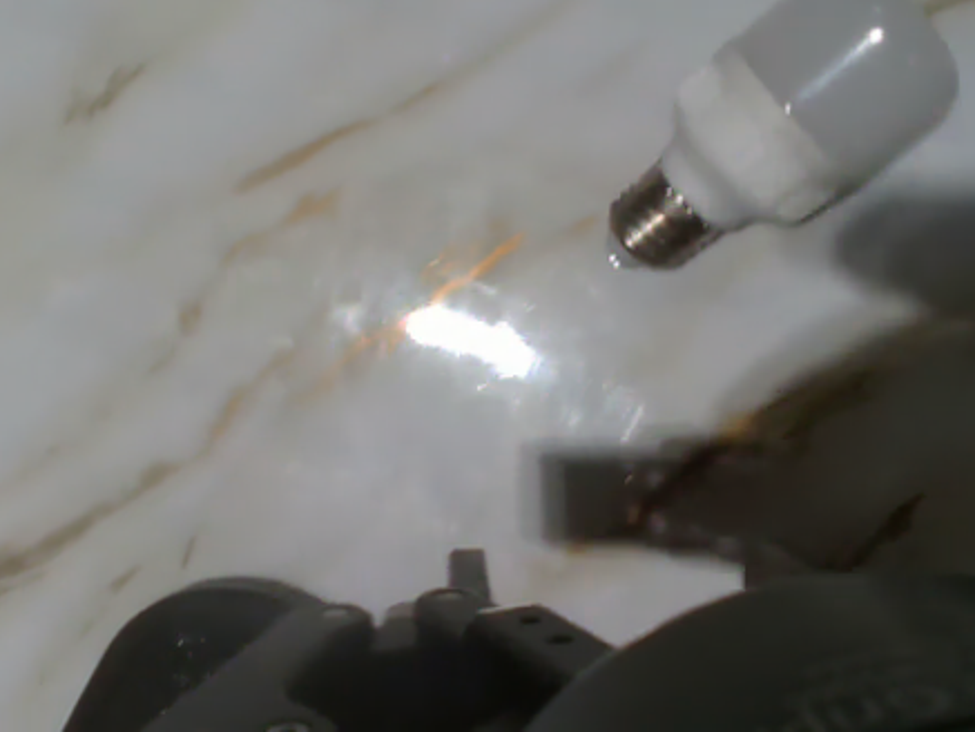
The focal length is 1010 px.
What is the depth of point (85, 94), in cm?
32.9
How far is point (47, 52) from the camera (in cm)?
33.1
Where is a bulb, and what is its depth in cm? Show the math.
Position in the image: (822, 92)
Endpoints: (615, 256), (923, 11)
Apparent size = √((923 - 615)² + (256 - 11)²) = 394 px
True size ≈ 10.8 cm
Distance = focal length · true size / apparent size = 1010 · 10.8 / 394 = 27.7 cm
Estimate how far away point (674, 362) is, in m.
0.297
